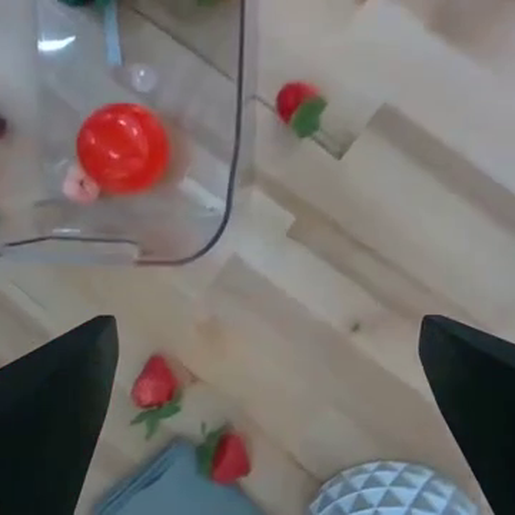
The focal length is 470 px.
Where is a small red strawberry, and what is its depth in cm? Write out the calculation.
Position in the image: (299, 100)
Edge pixels: (282, 87), (320, 125)
Span in pixels = √((320 - 282)² + (125 - 87)²) = 54 px
True span ≈ 3.2 cm
Distance = focal length × true span / span in pixels = 470 × 3.2 / 54 = 27.9 cm
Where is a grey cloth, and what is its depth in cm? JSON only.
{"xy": [169, 491], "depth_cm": 32.3}
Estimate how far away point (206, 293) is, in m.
0.318
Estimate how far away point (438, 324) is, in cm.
10.2
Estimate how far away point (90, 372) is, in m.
0.088
